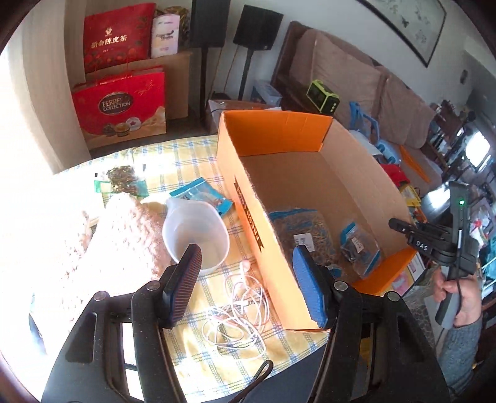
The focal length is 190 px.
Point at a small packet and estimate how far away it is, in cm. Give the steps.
Pixel: (200, 191)
Endpoints: (184, 185), (232, 205)
Span in the image = √((232 - 184)² + (205 - 185)²) = 52 px
True span ≈ 7.9 cm
Distance from the camera = focal length × true span / span in the image = 190 × 7.9 / 52 = 28.9 cm
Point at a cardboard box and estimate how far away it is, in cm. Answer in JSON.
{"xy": [278, 160], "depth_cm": 35.8}
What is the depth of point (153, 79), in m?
0.431
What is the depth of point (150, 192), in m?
0.266
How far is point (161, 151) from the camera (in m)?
0.315
